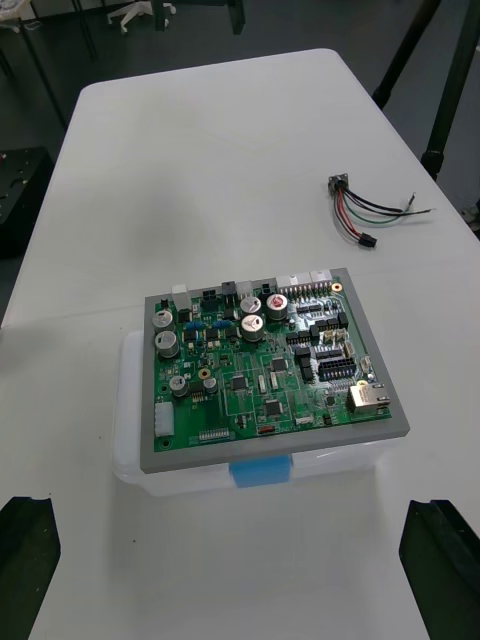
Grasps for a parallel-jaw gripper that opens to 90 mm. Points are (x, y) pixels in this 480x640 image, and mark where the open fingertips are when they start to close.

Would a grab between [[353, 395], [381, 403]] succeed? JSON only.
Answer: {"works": false, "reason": "too_narrow"}

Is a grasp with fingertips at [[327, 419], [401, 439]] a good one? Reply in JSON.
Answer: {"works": false, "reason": "misses"}

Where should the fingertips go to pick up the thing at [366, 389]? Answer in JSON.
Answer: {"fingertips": [[362, 368], [375, 426]]}

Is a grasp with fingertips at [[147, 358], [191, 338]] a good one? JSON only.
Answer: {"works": true}

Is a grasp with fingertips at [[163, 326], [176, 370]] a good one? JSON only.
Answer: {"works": false, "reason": "blocked"}

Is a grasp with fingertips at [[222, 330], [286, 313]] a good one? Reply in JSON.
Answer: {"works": false, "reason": "blocked"}

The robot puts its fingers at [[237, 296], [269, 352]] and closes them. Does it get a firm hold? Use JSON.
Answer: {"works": true}

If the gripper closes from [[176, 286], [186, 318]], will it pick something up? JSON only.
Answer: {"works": true}

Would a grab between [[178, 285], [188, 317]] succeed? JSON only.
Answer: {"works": true}

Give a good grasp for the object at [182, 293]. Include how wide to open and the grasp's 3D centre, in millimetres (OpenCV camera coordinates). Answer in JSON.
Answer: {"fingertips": [[168, 297], [197, 306]], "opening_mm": 30, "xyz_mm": [-46, -17, 353]}

